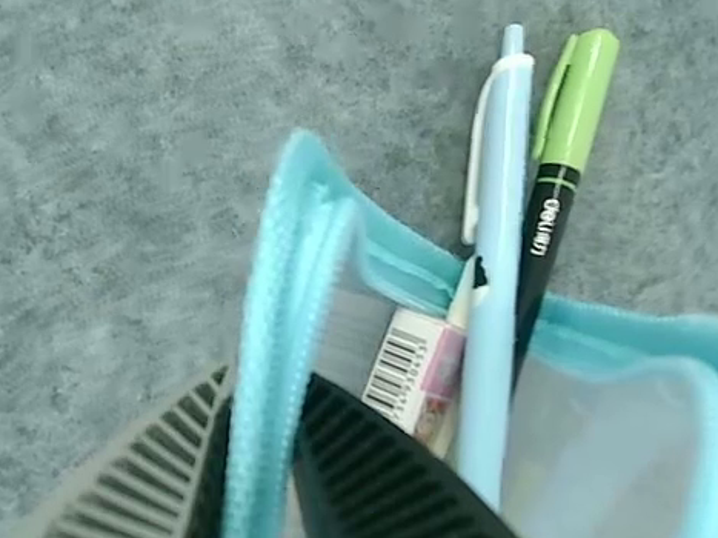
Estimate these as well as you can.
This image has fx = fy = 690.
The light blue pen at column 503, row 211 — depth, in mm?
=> 157 millimetres
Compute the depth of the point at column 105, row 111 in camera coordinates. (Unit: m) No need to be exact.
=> 0.15 metres
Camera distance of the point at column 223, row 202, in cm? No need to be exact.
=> 16 centimetres
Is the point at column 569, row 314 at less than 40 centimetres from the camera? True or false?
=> true
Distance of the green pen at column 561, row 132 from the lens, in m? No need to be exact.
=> 0.16 metres
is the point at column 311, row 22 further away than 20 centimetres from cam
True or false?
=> false
